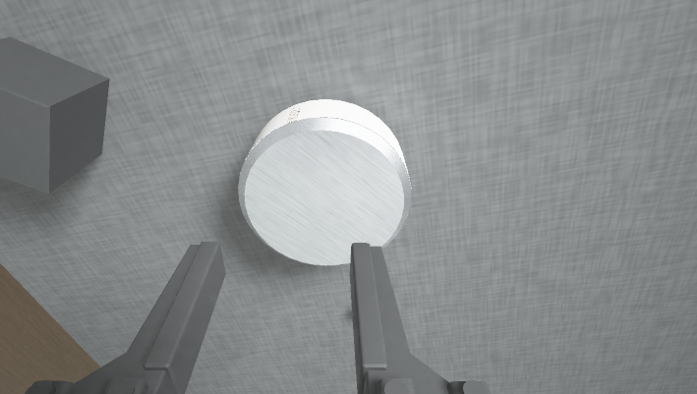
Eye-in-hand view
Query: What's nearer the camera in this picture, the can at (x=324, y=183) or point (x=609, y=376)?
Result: the can at (x=324, y=183)
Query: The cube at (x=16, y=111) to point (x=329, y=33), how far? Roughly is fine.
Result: 133 mm
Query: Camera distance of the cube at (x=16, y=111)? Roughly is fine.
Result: 141 mm
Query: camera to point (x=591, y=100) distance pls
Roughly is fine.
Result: 186 mm
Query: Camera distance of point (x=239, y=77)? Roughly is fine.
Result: 179 mm
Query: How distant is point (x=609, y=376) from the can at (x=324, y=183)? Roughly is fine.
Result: 309 mm
